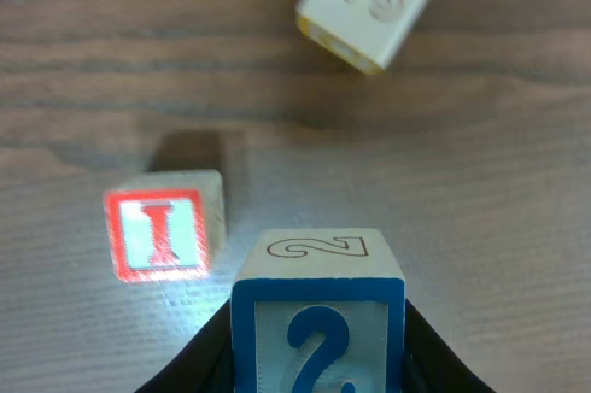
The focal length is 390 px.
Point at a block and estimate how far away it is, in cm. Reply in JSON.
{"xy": [317, 295], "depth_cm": 7.1}
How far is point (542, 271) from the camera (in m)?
0.159
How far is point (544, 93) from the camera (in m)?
0.146
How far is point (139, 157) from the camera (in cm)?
14.6
